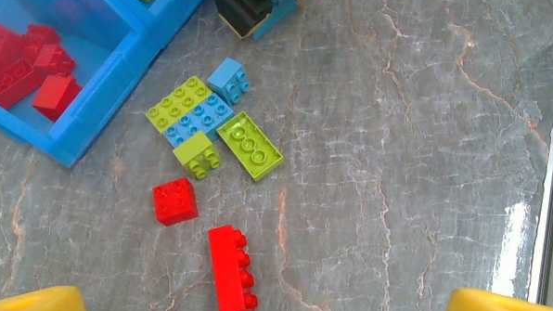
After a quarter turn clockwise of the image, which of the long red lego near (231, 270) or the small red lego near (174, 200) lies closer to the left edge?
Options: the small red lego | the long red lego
the long red lego

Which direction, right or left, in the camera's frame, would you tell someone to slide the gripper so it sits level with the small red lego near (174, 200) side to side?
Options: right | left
left

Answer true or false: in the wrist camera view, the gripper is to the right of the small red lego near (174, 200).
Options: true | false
true

